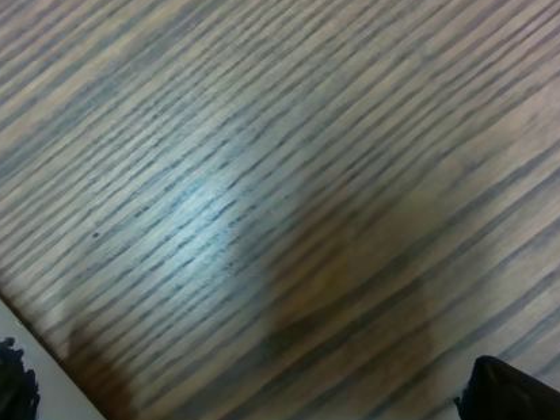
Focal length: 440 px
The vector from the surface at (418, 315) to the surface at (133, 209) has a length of 7.9cm.
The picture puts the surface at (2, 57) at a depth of 12.0cm.
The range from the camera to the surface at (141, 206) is 11.7cm.
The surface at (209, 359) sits 11.4cm from the camera.
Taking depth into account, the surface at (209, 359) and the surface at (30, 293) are 5.2cm apart.
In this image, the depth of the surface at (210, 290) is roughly 11.5cm.
